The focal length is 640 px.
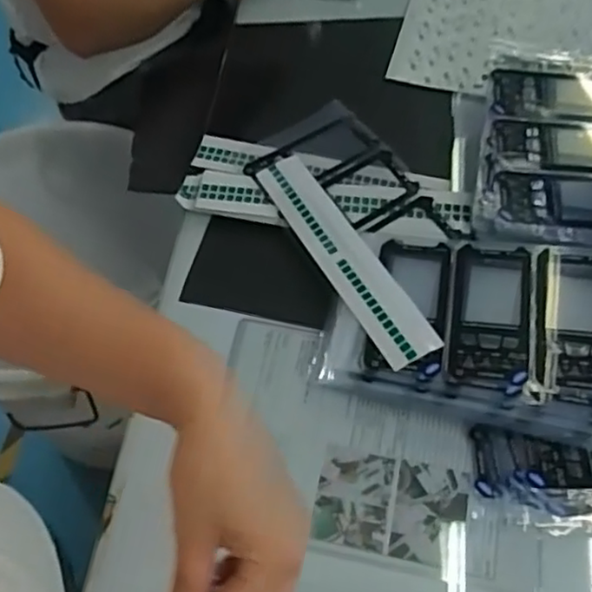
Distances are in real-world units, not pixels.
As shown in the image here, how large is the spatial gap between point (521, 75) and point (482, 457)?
0.455m

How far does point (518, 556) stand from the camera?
0.517 m

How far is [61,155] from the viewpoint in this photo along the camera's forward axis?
1.232 metres

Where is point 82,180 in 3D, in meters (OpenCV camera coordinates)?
(-0.404, -0.212, 1.237)

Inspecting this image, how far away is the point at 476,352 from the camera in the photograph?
0.578m

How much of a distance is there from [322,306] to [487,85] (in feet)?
1.280

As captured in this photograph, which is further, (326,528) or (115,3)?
(115,3)

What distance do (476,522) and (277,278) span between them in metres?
0.314

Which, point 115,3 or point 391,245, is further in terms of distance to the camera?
point 115,3

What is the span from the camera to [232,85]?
127.3 centimetres

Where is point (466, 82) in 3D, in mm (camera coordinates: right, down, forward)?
(216, -265, 858)

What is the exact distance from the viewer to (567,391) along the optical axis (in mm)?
547

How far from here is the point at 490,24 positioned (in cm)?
91.2

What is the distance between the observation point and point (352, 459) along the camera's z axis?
57.3 cm

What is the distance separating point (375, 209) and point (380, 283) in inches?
4.82

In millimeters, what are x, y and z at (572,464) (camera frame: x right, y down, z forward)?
(241, 149, 548)

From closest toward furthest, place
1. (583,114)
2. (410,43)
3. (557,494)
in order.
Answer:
(557,494), (583,114), (410,43)

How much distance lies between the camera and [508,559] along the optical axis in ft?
1.699

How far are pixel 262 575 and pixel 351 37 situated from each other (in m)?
0.956

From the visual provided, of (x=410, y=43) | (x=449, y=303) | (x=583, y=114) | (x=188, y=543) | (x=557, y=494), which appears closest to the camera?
(x=188, y=543)

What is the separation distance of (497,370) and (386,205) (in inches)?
9.38

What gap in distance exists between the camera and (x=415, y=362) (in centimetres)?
57.6

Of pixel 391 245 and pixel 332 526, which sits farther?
pixel 391 245
